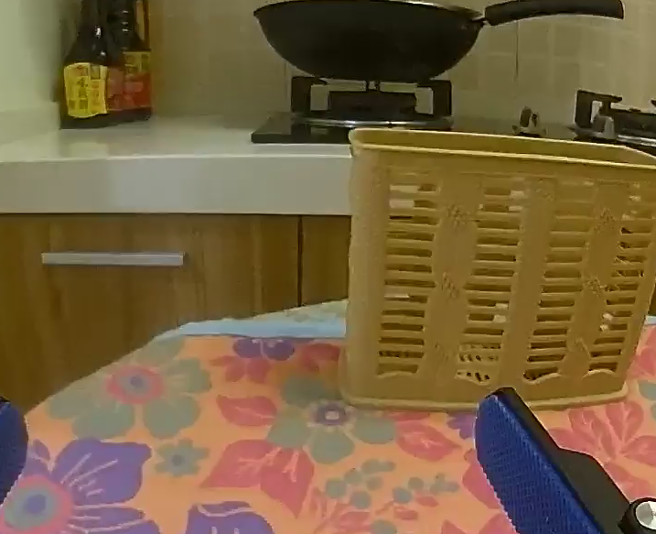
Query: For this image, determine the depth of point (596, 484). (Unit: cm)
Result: 7.8 cm
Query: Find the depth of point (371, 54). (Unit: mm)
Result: 657 mm
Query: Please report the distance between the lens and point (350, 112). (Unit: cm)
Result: 72.9 cm
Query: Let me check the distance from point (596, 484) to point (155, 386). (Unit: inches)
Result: 11.1 in
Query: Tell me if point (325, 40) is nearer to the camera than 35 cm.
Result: no
